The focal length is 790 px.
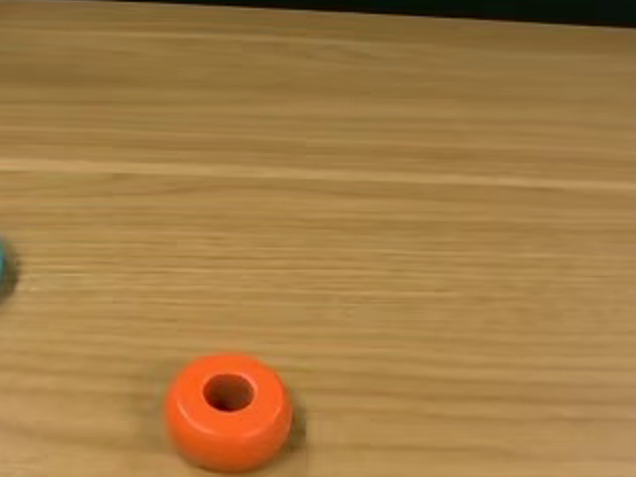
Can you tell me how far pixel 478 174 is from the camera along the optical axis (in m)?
0.441

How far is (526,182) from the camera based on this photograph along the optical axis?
44.1cm

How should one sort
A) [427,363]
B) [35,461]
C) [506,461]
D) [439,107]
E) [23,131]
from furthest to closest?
[439,107] > [23,131] > [427,363] > [506,461] > [35,461]

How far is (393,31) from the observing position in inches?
23.39

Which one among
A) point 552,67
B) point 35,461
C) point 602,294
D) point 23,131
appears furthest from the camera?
point 552,67

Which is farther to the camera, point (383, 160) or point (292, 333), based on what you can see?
point (383, 160)

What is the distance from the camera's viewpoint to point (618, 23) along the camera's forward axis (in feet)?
2.455

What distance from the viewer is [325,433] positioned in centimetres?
28.2

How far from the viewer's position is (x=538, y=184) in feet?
1.445

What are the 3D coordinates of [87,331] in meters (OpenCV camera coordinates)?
(-0.093, 0.037, 0.307)

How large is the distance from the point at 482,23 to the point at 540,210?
0.254 meters

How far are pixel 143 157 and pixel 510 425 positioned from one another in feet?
0.759

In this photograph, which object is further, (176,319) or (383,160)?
(383,160)

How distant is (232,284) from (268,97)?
18.0cm

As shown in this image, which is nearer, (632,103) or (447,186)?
(447,186)

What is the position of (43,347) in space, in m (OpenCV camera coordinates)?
(-0.108, 0.043, 0.296)

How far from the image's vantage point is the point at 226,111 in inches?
18.30

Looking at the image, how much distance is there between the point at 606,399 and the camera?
31.5cm

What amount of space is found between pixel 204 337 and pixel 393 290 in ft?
0.294

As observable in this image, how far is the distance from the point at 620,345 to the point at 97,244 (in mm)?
232

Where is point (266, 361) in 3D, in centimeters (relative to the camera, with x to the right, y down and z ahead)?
(-2.1, 4.8, 30.6)

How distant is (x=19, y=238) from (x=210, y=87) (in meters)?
0.182

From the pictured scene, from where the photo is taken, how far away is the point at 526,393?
1.023ft
